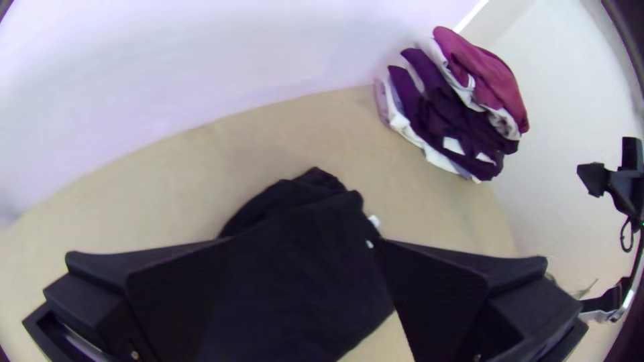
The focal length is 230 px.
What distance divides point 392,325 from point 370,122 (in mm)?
348

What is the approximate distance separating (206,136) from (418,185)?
361mm

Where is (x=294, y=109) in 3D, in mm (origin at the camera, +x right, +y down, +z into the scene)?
(-19, -122, 360)

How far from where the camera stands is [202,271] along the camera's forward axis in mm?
74

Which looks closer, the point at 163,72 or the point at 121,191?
the point at 121,191

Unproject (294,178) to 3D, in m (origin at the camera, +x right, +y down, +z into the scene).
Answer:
(-0.014, -0.008, 0.288)

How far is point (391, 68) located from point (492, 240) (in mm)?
483

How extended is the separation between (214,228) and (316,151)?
18.2 cm

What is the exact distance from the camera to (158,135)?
0.327m

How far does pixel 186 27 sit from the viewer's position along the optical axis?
217 mm

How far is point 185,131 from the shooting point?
0.281 meters

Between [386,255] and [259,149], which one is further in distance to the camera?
[259,149]

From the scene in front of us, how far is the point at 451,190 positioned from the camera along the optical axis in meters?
0.425

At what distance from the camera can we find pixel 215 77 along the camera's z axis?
1.060 feet

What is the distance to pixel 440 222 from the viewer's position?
0.373m

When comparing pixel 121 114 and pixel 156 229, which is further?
pixel 121 114

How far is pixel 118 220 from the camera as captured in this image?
20.4cm
